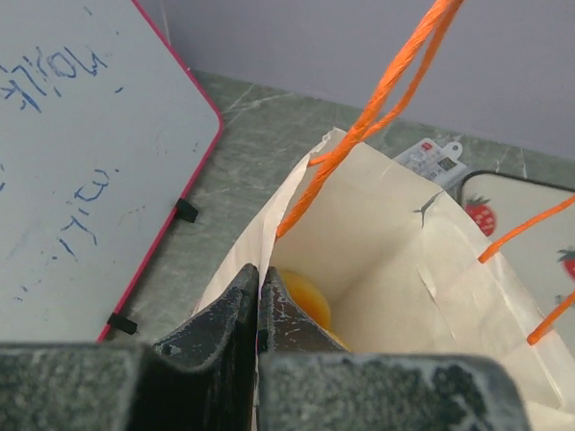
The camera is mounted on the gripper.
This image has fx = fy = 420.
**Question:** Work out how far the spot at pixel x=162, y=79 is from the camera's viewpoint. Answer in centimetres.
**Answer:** The distance between the lens and the spot at pixel x=162, y=79 is 50.4 cm.

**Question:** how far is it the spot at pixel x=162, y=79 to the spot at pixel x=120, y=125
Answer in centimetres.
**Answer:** Straight-line distance, the spot at pixel x=162, y=79 to the spot at pixel x=120, y=125: 8.9 cm.

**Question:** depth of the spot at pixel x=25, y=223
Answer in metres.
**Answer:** From the lens, the spot at pixel x=25, y=223 is about 0.367 m away.

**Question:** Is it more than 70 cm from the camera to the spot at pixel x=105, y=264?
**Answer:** no

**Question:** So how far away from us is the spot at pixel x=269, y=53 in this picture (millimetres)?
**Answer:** The spot at pixel x=269, y=53 sits 636 mm from the camera.

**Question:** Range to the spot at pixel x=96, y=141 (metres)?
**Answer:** In this image, the depth of the spot at pixel x=96, y=141 is roughly 0.428 m.

